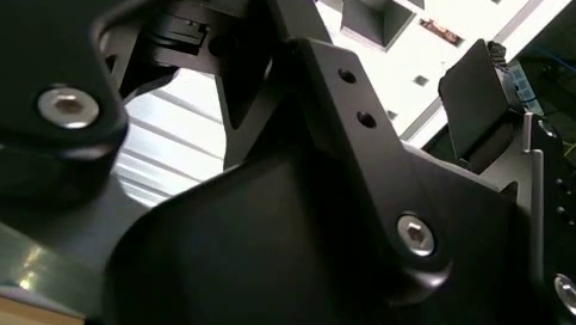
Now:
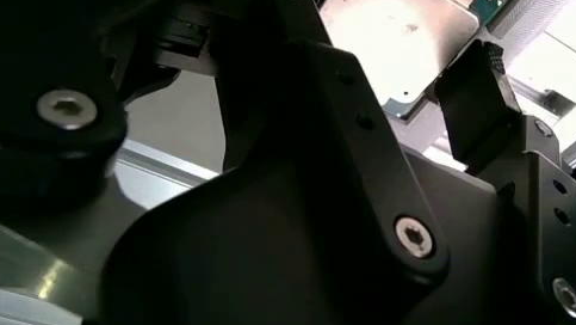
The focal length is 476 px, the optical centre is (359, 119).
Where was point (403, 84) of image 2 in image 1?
out of view
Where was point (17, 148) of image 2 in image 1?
on the gripper
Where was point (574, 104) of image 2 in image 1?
out of view
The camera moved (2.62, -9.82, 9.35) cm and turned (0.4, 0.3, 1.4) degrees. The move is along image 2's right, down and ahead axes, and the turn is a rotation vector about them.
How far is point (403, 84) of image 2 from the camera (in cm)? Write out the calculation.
Match in image 1: out of view, so can't triangulate
Estimated depth: about 15.1 cm
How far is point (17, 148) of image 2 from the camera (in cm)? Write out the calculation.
Match in image 1: it moves with the camera, so can't triangulate
Estimated depth: about 5.5 cm
